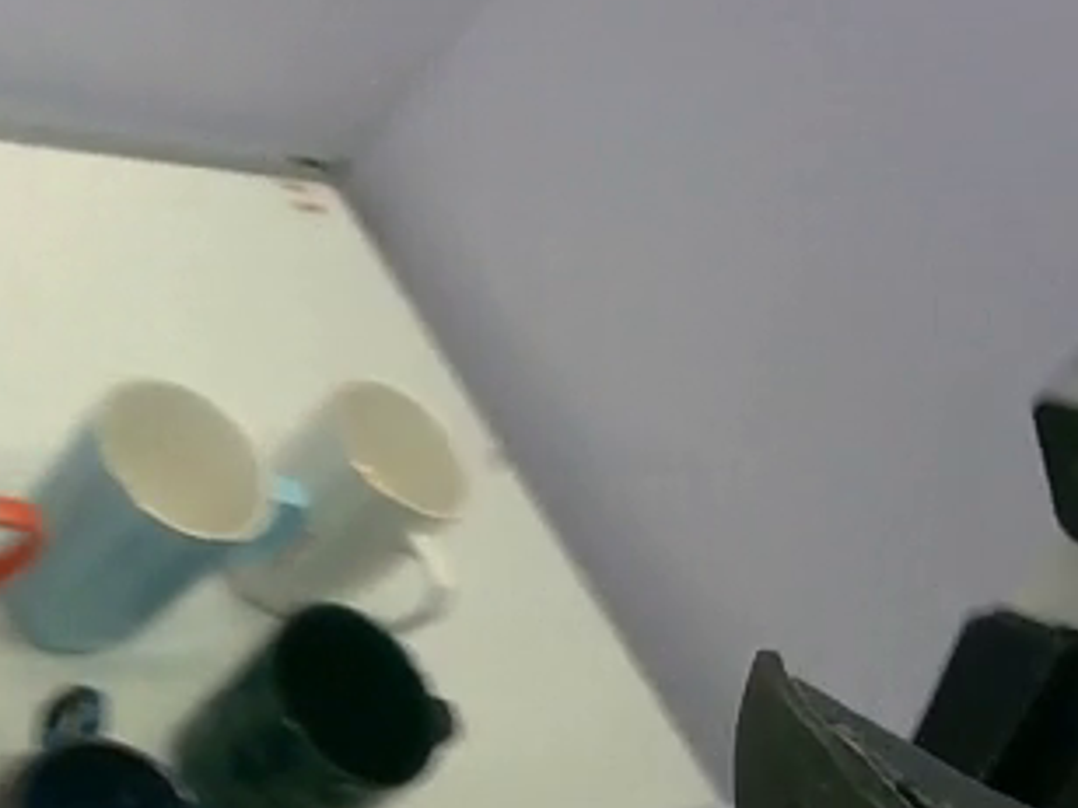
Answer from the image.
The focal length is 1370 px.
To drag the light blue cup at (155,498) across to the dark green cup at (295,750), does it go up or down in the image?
down

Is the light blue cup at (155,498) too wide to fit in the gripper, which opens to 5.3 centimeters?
yes

